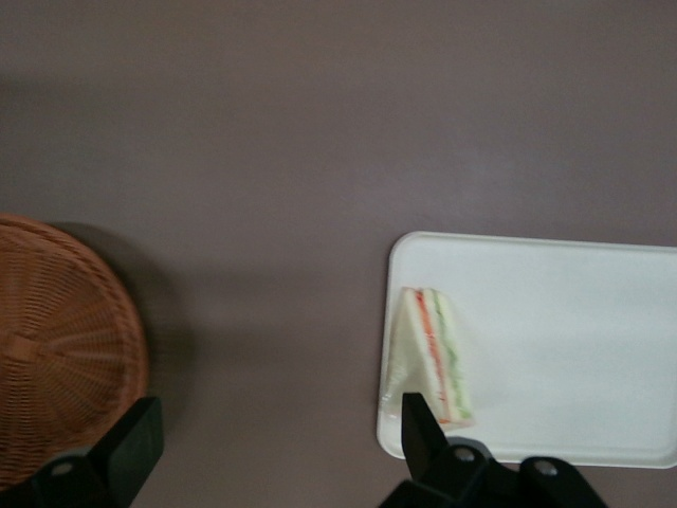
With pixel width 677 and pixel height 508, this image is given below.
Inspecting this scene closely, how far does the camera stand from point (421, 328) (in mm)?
472

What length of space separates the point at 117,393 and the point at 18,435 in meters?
0.121

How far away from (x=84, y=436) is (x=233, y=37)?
18.37 inches

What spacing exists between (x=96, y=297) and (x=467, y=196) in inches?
16.84

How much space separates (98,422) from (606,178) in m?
0.633

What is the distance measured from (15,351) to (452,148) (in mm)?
539

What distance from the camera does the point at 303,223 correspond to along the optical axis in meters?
0.463

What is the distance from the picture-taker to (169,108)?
1.481 ft

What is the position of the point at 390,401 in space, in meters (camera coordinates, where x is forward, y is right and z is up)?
(0.476, 0.057, -0.165)

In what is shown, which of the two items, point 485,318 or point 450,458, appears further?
point 485,318

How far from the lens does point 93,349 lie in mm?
454

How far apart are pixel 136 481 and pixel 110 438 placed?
0.78 inches

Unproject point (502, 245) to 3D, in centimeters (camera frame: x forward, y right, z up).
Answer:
(47.1, 18.6, 1.7)

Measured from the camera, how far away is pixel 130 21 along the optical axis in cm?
44.5

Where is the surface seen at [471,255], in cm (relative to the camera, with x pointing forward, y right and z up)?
(47.0, 14.9, 0.5)

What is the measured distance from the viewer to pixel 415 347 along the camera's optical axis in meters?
0.473

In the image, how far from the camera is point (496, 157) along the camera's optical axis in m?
0.466

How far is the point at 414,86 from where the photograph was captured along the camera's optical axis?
45.8cm

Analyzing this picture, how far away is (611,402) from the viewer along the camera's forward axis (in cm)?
48.5

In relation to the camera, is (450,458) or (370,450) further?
(370,450)
